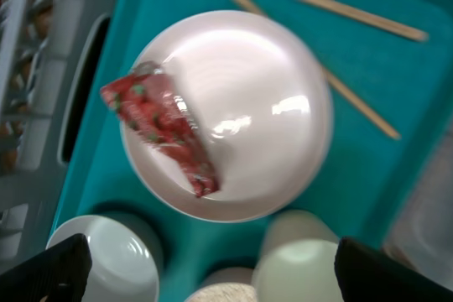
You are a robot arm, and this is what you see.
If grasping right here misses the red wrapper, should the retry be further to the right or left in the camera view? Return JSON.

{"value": "left"}

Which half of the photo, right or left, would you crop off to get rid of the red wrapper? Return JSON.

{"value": "left"}

